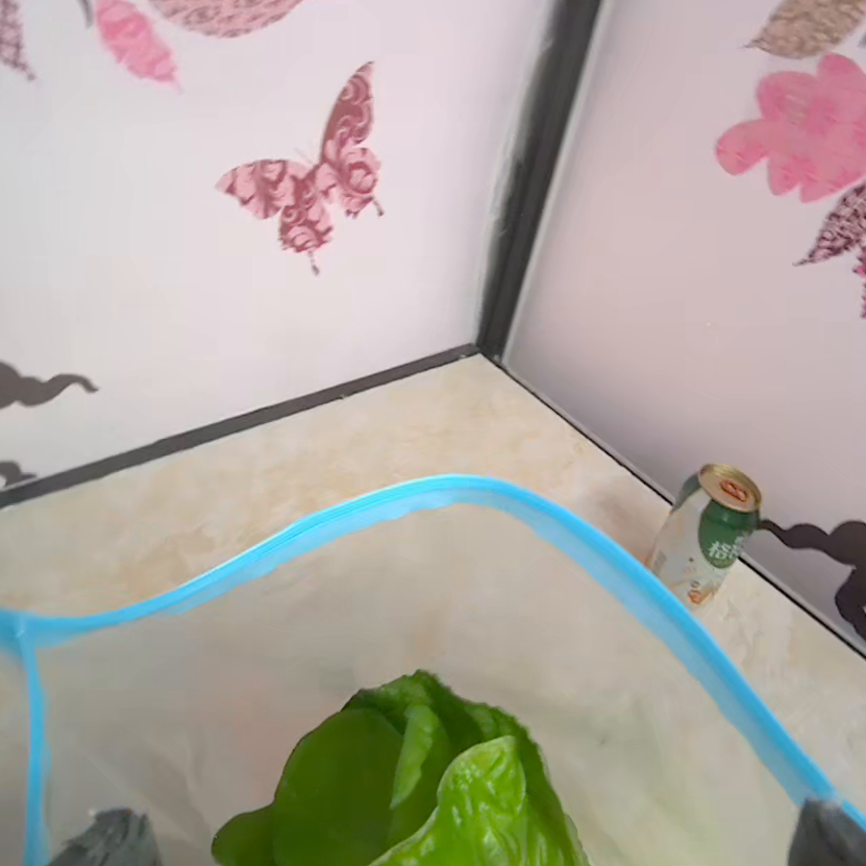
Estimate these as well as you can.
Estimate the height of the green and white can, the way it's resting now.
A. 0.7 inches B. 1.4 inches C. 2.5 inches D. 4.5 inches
D
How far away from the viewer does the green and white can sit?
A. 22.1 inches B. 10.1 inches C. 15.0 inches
A
